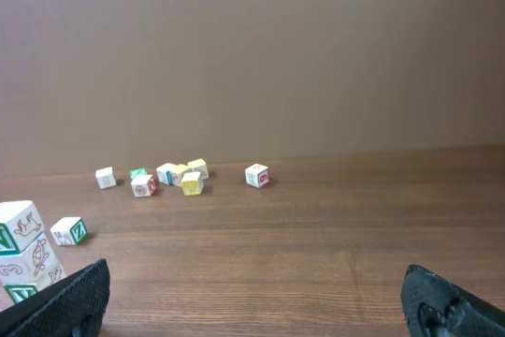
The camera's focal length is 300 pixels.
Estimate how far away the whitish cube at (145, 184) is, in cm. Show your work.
True size ~ 4.0 cm
Edge pixels: (132, 186), (155, 184)
Size in pixels = sqrt((155 - 132)**2 + (186 - 184)**2) = 23 px
Distance = focal length * true size / size in pixels = 300 * 4.0 / 23 = 52.2 cm
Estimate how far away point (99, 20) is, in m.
0.551
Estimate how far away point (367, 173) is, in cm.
54.2
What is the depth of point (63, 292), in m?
0.073
